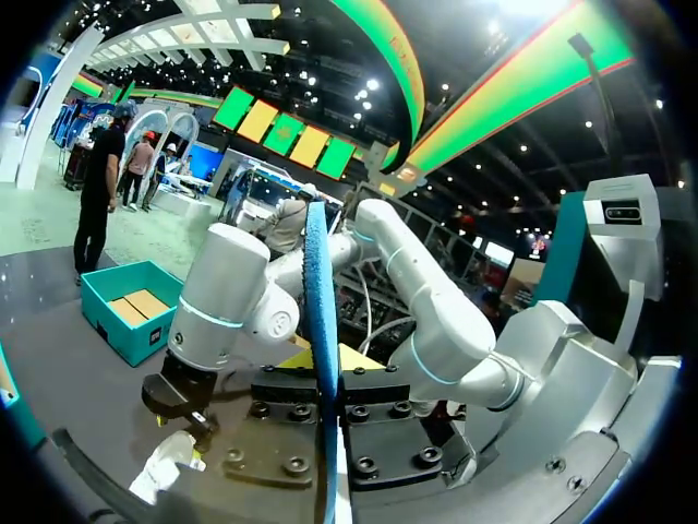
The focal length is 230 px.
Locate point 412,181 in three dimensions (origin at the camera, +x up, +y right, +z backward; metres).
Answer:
(2.263, 2.029, -6.088)

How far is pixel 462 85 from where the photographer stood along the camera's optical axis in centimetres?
310.5

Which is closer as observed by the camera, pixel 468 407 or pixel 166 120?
pixel 468 407

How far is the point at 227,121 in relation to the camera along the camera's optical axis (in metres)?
5.355

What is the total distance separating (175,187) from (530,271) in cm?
996.9

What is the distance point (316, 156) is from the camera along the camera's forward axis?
621.6cm

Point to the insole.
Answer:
[317,284]

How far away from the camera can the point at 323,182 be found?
639.4 centimetres

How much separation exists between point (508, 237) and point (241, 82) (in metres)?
9.874

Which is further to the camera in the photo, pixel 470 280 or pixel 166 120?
pixel 166 120

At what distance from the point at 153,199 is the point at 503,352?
6127 millimetres

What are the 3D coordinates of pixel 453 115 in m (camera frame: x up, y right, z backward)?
(2.986, 2.283, -3.622)

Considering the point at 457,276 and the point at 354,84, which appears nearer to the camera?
the point at 457,276

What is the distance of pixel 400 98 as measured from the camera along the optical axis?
12.189ft

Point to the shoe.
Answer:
[164,464]

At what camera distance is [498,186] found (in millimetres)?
5274

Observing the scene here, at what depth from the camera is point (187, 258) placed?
3043 mm

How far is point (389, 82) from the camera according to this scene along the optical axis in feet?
11.333

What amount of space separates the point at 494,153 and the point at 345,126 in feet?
14.168
